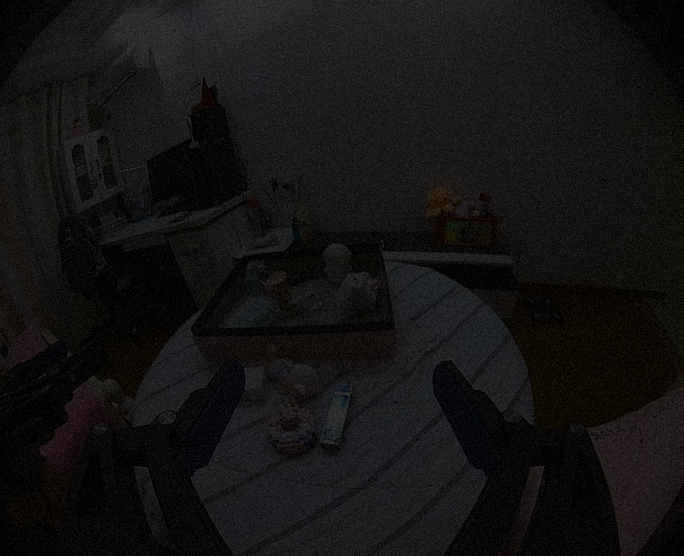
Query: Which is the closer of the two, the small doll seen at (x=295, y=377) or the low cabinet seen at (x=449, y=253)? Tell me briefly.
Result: The nearer one is the small doll.
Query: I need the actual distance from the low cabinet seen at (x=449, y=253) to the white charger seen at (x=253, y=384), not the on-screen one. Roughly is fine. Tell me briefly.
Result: Approximately 45 inches.
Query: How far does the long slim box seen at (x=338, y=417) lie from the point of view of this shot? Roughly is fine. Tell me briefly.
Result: 10 inches.
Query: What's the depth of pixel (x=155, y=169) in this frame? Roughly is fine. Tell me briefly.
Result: 55 inches.
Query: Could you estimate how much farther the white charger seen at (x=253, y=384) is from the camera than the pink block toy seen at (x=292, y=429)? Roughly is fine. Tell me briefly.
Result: I'd say 2 inches.
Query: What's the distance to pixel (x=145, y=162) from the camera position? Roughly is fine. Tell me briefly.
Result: It's roughly 61 inches from the lens.
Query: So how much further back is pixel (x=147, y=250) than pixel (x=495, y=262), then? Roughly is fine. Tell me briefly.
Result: Roughly 30 inches farther from the camera.
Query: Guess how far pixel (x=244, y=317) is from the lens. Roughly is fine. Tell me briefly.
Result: Somewhere near 15 inches.
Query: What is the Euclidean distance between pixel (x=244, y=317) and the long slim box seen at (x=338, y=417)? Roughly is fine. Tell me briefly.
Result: That's roughly 8 inches.
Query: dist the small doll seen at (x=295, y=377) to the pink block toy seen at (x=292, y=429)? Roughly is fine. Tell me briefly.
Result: I'd say 2 inches.
